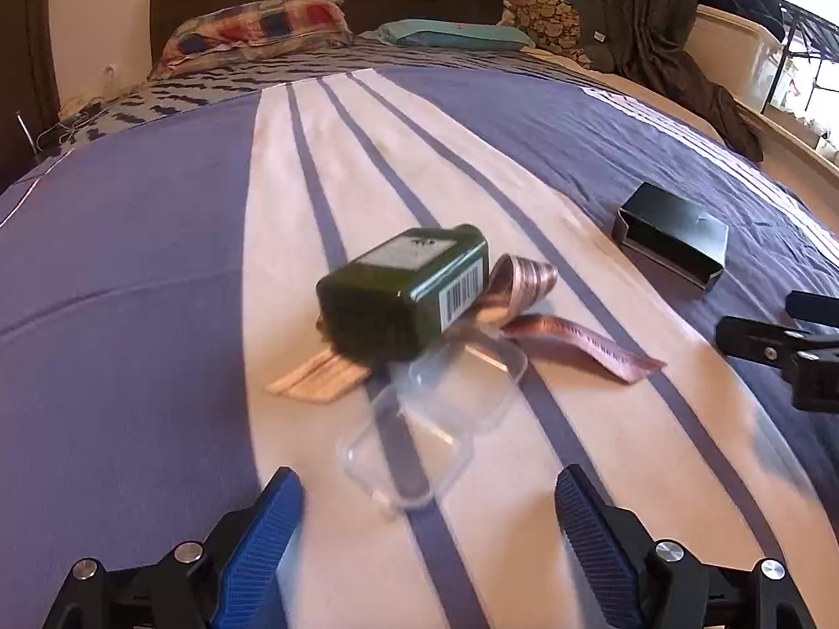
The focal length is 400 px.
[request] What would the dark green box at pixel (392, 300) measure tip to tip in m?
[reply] 0.067m
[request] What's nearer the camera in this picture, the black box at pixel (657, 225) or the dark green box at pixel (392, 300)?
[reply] The dark green box
